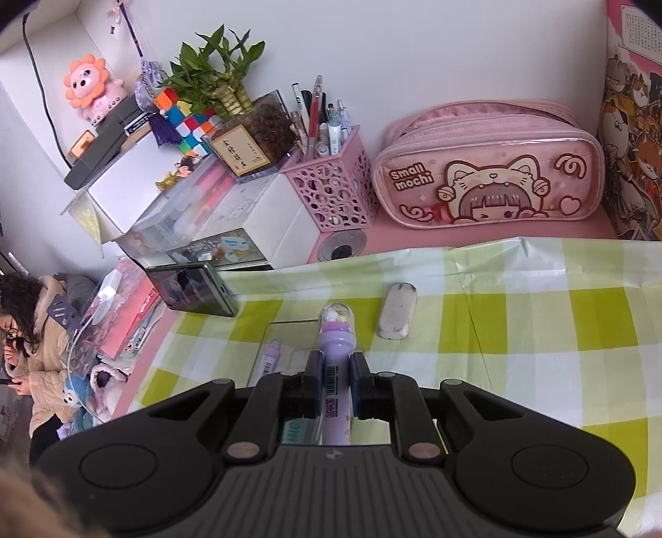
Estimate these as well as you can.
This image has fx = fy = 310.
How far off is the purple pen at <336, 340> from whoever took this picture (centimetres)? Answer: Somewhere near 14.1 cm.
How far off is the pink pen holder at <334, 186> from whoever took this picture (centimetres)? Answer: Somewhere near 31.3 cm.
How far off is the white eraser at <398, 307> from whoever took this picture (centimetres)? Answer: Somewhere near 24.7 cm.
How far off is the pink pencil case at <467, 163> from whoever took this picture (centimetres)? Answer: Somewhere near 22.0 cm.
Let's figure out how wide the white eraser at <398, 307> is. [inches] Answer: About 1.1 in across.
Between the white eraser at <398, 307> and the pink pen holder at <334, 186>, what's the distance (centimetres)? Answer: It's about 14.9 cm.
